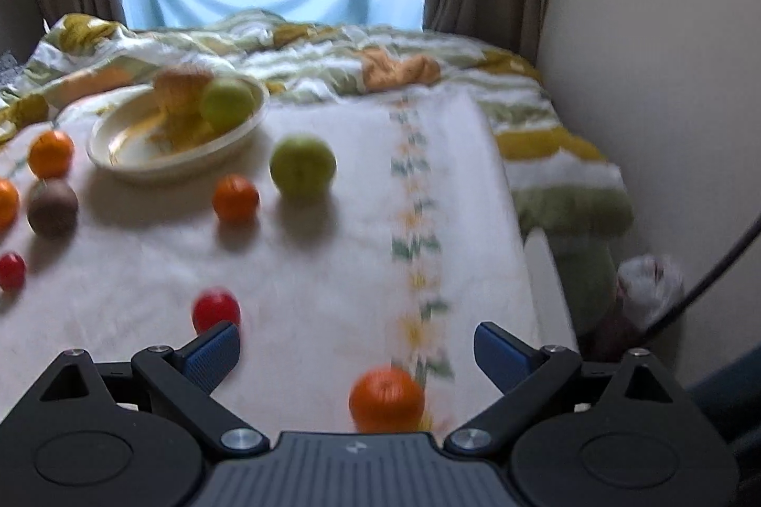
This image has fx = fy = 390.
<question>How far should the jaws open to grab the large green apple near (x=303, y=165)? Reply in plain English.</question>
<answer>The real-world width of the large green apple near (x=303, y=165) is close to 0.052 meters.</answer>
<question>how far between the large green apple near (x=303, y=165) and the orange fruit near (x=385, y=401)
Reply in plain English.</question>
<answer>Measured point to point, the large green apple near (x=303, y=165) and the orange fruit near (x=385, y=401) are 0.181 meters apart.</answer>
